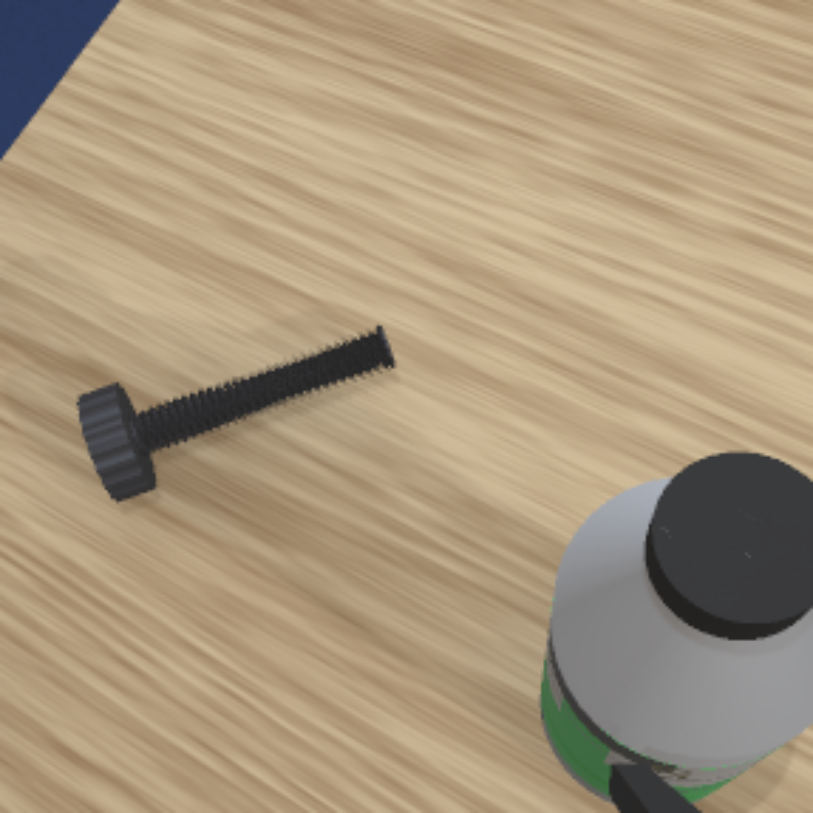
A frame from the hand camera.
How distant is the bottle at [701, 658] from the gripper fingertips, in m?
Approx. 0.121m.
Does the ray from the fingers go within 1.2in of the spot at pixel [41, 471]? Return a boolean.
False
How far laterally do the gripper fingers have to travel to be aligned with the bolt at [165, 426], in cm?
Left: 2.0cm.
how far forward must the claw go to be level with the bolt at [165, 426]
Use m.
Approx. 0.269m.
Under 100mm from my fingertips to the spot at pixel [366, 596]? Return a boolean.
False
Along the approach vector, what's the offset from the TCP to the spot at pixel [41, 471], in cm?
Approx. 29.6cm.
